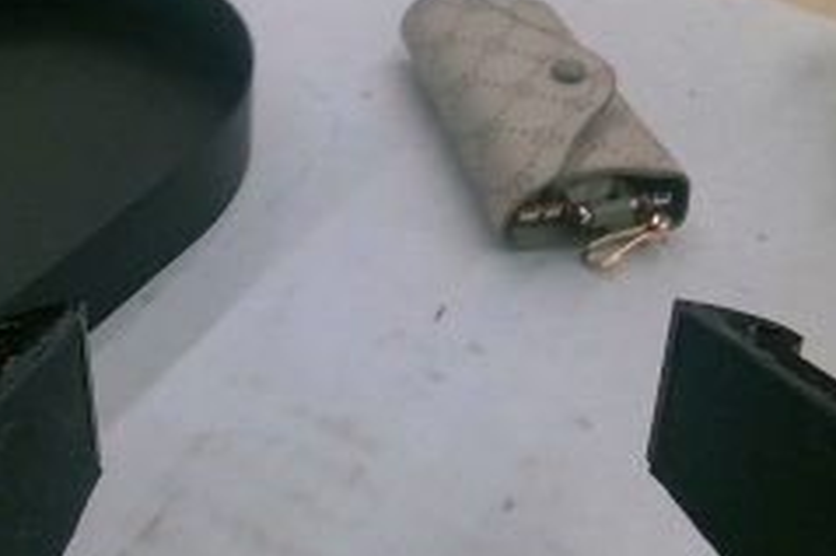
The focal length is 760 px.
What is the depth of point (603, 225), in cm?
22.2
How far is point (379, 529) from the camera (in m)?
0.168
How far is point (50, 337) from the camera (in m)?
0.092
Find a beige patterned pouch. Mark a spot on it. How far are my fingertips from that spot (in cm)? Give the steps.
Where the fingertips would meet: at (372, 389), depth ≈ 11.4 cm
Beige patterned pouch: at (578, 176), depth ≈ 21.3 cm
Ahead = object depth − fingertip depth = 21.3 − 11.4 = 9.9 cm
Right of the fingertips ≈ 6.6 cm
Down from the fingertips ≈ -5.3 cm
Straight-line distance = √(ahead² + right² + down²) = √(9.9² + 6.6² + (-5.3)²) = 13.0 cm
